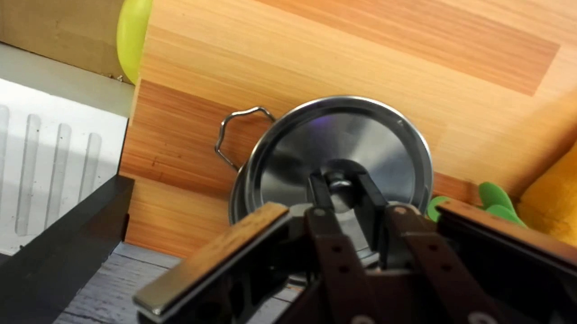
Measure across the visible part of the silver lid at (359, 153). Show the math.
Actual span ≈ 9.2 cm
Edges: (251, 154), (430, 153)
Span in the image = √((430 − 251)² + (154 − 153)²) = 179 px
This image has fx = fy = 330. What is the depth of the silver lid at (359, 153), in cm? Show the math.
Distance from the camera = focal length × actual span / span in the image = 330 × 9.2 / 179 = 17.0 cm
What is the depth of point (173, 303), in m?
0.08
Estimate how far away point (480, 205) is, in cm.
21.3
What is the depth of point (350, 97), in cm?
16.0
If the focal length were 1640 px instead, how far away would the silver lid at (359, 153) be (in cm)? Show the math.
Distance from the camera = focal length × actual span / span in the image = 1640 × 9.2 / 179 = 84.3 cm
